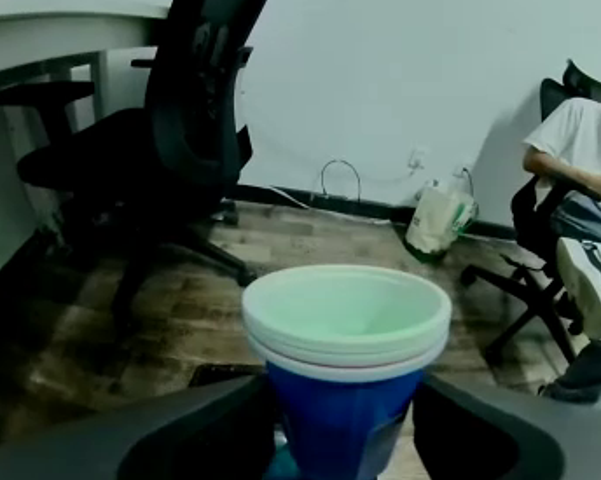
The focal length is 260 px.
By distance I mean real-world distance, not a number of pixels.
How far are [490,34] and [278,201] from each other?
3.937ft

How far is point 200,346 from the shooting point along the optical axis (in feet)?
2.259

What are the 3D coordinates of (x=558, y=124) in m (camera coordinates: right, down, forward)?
(0.850, -0.408, 0.600)

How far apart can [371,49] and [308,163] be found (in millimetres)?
533

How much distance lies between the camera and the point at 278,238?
1097 mm

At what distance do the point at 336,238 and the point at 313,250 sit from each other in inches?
5.64

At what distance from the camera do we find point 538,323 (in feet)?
2.822

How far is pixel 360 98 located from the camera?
96.9cm

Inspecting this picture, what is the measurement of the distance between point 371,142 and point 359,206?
33.1 cm

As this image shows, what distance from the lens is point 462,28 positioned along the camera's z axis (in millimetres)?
753

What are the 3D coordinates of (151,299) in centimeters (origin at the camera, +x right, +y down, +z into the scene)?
(-47.2, 18.2, 78.4)

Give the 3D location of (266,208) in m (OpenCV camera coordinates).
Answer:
(-0.163, -0.150, 1.264)

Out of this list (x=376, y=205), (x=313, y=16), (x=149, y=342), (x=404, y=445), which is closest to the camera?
(x=404, y=445)

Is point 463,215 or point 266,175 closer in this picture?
point 463,215

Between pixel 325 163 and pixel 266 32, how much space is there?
0.577 meters

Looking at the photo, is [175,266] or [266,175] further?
[266,175]

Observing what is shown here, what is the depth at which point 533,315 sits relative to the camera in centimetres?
74.9

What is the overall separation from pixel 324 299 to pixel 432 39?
1.170 metres

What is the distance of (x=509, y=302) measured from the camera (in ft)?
3.112

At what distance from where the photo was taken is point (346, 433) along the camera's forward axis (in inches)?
2.70

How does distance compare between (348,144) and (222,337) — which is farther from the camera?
(348,144)

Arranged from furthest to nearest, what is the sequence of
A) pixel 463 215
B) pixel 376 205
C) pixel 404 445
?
pixel 376 205
pixel 463 215
pixel 404 445

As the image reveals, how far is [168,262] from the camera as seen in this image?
0.915m
